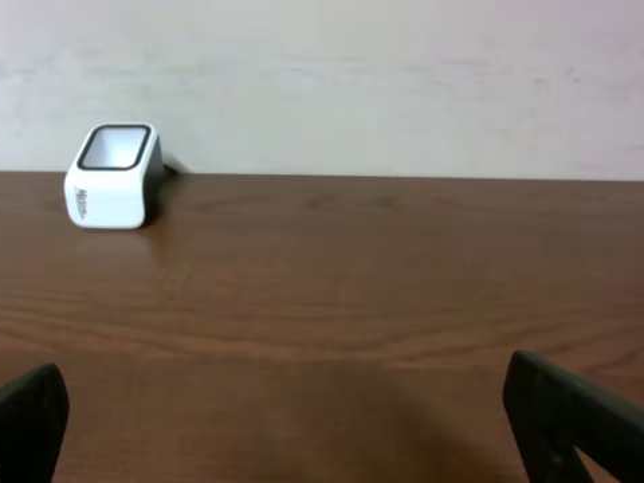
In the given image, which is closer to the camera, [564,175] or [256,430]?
[256,430]

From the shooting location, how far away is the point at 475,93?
0.556m

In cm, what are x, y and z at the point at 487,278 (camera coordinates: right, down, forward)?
(15.2, 3.4, 42.1)

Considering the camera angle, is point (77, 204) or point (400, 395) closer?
point (400, 395)

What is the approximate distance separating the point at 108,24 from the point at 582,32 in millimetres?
557

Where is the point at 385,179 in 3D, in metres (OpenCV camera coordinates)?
(0.085, -0.085, 0.606)

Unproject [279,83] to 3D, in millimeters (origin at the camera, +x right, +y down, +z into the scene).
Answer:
(-54, -199, 545)

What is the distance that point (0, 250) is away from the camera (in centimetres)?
42.4

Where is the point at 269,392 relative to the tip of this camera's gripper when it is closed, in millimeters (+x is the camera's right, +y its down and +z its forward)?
(-26, 68, 199)

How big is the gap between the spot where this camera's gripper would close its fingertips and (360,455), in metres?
0.192

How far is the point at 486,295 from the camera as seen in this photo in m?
0.397

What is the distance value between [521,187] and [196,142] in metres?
0.436

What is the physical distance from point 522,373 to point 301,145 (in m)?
0.524

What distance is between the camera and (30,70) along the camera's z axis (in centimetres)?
52.7

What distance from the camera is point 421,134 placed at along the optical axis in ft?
1.912

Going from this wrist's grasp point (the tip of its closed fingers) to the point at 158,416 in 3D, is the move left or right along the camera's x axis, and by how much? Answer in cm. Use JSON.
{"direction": "left", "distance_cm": 9.6}

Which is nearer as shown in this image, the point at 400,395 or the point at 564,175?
the point at 400,395

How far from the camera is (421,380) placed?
312mm

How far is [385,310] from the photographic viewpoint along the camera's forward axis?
0.373m

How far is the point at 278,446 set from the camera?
262 millimetres

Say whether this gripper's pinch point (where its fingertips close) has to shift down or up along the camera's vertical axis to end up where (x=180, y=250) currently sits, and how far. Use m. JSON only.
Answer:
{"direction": "up", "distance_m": 0.025}

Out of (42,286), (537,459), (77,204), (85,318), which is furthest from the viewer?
(77,204)

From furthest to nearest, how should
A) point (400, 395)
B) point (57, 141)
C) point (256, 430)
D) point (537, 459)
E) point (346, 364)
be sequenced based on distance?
point (57, 141) > point (346, 364) > point (400, 395) > point (256, 430) > point (537, 459)

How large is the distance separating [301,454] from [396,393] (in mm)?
79

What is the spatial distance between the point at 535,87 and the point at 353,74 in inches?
8.72

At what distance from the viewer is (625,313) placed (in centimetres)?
38.7

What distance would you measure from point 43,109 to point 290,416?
538mm
